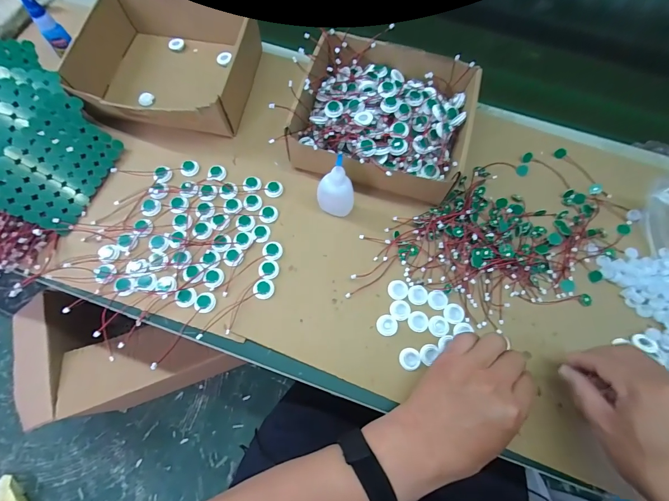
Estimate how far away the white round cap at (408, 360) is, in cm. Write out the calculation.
Edges: (409, 347), (409, 371)
True size ≈ 2.6 cm
Apparent size = 371 - 347 = 24 px
Focal length ≈ 330 px
Distance from the camera = focal length × true size / apparent size = 330 × 2.6 / 24 = 35.8 cm
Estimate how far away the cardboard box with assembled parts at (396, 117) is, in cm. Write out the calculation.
Edges: (296, 97), (469, 143)
True size ≈ 23.2 cm
Apparent size = √((469 - 296)² + (143 - 97)²) = 179 px
Distance from the camera = focal length × true size / apparent size = 330 × 23.2 / 179 = 42.8 cm
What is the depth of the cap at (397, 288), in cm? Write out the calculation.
Edges: (387, 289), (408, 289)
True size ≈ 2.5 cm
Apparent size = 408 - 387 = 21 px
Distance from the camera = focal length × true size / apparent size = 330 × 2.5 / 21 = 39.3 cm
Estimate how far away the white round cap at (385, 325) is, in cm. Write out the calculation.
Edges: (375, 325), (398, 325)
True size ≈ 2.5 cm
Apparent size = 398 - 375 = 23 px
Distance from the camera = focal length × true size / apparent size = 330 × 2.5 / 23 = 35.9 cm
